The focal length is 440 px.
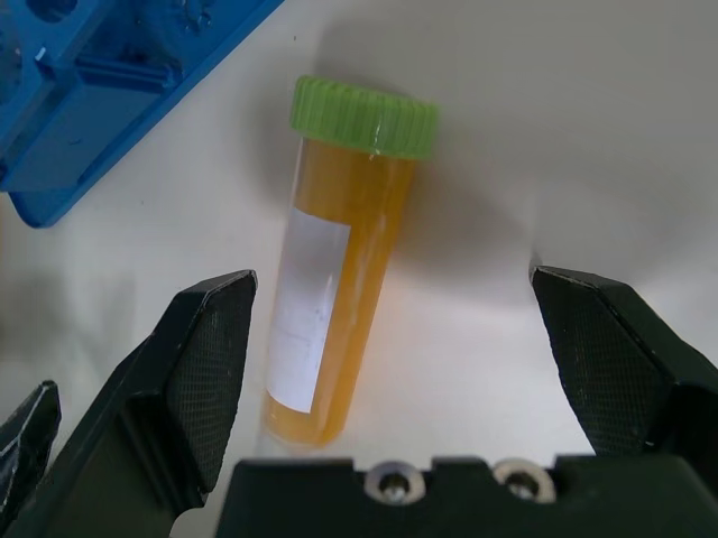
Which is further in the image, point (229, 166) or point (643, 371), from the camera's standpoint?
point (229, 166)

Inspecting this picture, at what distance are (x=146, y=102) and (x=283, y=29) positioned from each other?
0.056 metres

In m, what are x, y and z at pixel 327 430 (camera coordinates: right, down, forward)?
(-0.008, 0.048, 0.131)

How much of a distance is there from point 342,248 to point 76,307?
0.163m

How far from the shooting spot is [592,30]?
90mm

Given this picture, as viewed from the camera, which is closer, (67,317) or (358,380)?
(358,380)

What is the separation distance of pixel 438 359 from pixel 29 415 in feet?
0.486

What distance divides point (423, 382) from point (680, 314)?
65mm

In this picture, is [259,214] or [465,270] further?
[259,214]

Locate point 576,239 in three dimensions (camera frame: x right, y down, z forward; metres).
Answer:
(0.051, -0.007, 0.101)

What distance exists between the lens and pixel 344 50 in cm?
11.3

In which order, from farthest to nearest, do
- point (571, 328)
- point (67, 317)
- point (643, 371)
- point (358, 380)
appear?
point (67, 317) → point (358, 380) → point (571, 328) → point (643, 371)

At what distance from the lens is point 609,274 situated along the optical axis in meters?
0.100

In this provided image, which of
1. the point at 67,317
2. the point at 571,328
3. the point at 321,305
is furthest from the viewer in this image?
the point at 67,317

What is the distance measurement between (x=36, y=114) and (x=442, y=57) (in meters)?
0.117

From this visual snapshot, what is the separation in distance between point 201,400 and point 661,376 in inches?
2.72

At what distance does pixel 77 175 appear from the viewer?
6.95 inches

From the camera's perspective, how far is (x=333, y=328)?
11.5 cm

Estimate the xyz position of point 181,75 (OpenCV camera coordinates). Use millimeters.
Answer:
(-55, -62, 141)

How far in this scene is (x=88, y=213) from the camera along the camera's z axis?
186mm

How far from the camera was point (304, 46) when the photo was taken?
11.9 centimetres

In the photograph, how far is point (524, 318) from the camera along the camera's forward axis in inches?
4.34

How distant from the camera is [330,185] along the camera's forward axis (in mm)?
101
